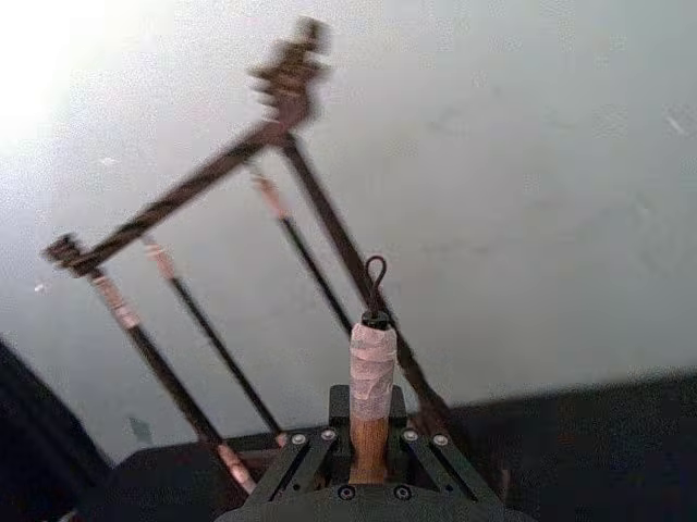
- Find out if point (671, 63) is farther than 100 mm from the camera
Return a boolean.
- true
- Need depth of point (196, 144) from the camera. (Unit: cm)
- 46.3 cm
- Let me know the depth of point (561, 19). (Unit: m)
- 0.291 m
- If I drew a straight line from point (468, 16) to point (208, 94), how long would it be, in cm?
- 25.7 cm
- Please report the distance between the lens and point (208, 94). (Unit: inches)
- 16.9 in
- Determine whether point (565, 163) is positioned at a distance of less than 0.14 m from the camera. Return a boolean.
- false
